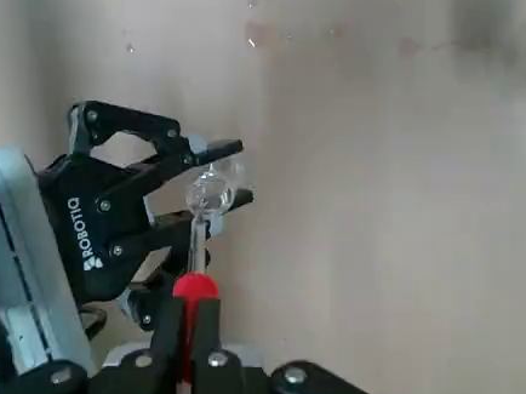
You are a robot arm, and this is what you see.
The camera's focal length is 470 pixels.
Depth to the red-topped dropper near (196, 289), please. Report lengths in centimeters.
Answer: About 15.2cm
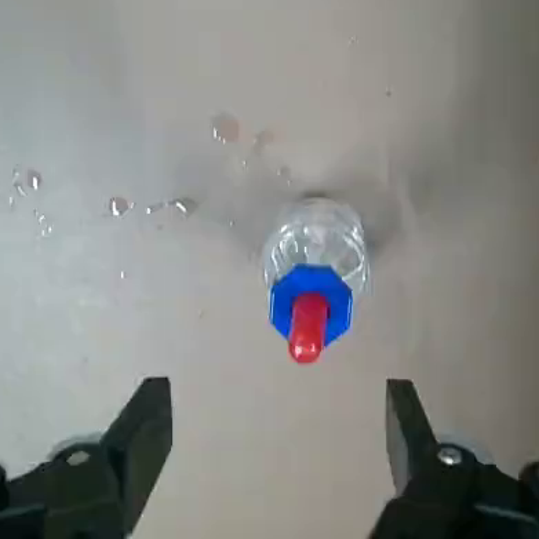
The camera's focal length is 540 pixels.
Depth to the dropper bottle near (313, 262), please. Report lengths in centimeters.
Answer: About 24.4cm
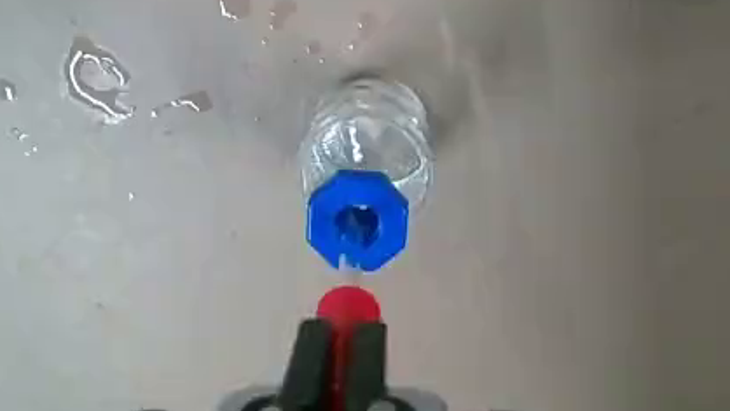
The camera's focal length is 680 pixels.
Depth to the blue neck collar near (357, 221), please. Report lengths in centimeters.
Answer: About 23.8cm
